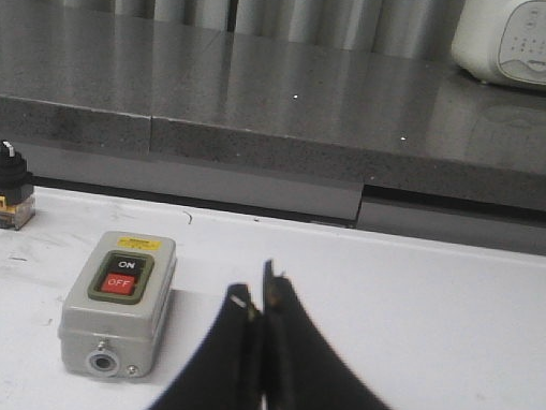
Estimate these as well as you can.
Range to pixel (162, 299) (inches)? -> 13.9
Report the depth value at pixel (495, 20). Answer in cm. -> 83.8
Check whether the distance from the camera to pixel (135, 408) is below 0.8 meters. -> Yes
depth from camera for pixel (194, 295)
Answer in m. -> 0.426
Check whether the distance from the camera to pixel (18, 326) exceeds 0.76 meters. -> No
